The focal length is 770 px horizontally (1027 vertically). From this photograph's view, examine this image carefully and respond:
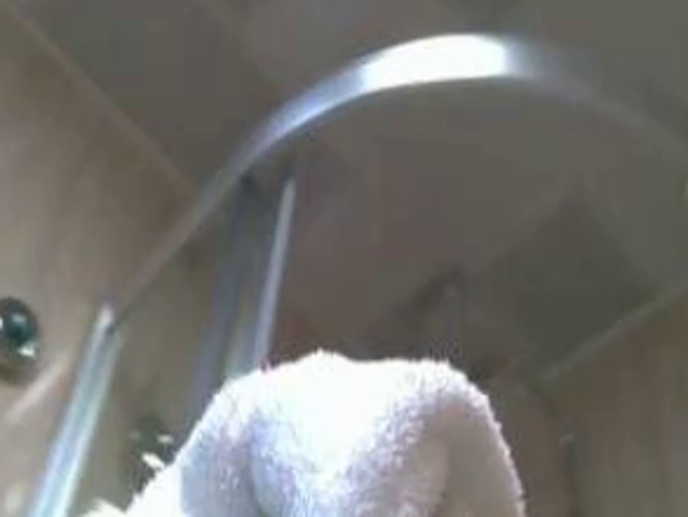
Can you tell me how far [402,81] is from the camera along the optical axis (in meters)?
0.855

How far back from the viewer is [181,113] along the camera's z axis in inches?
51.42

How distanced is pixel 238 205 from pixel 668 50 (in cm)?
63.4

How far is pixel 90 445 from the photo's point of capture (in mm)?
1046

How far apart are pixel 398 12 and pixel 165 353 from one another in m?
0.511

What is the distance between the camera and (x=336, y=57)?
121.4 centimetres

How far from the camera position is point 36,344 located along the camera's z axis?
1.076m

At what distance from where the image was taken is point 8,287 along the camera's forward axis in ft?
3.569

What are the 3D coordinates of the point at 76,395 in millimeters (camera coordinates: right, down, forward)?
(-396, 152, 1091)

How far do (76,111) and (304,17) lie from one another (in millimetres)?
418

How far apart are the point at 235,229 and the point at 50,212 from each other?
1.386 feet

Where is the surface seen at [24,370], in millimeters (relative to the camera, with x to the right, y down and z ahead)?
(-463, 121, 1066)

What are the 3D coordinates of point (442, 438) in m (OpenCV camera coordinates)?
(0.025, 0.035, 0.197)

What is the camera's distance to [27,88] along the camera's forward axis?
122.5cm

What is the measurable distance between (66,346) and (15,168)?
9.08 inches

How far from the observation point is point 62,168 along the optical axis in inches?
48.02

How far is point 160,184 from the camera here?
4.435 ft
